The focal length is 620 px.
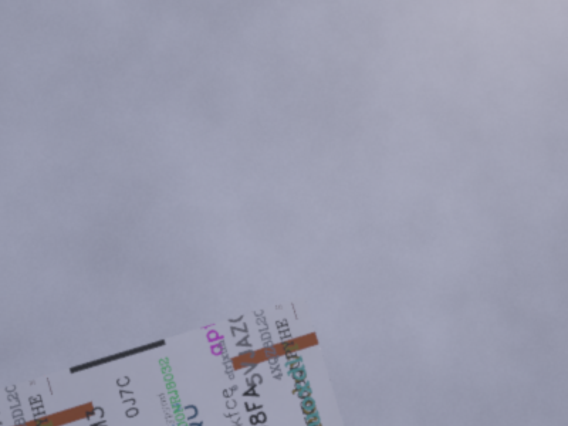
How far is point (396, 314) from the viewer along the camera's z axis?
0.22 meters

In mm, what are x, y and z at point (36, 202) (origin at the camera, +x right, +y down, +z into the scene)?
(-86, -4, 212)

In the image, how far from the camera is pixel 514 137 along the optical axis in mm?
238

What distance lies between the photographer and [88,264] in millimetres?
211

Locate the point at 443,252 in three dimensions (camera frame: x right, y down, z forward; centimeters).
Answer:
(5.9, 1.5, 22.7)

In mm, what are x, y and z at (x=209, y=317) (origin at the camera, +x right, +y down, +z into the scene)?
(-26, 37, 213)

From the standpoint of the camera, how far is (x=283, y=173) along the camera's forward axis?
0.736 ft

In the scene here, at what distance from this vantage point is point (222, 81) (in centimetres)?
22.7

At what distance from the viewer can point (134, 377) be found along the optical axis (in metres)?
0.21

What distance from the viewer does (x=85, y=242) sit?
21.2 cm

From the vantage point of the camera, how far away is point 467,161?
0.23 metres

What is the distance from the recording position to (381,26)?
0.24 m

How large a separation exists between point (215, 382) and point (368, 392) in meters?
0.06

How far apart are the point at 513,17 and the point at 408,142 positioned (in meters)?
0.07
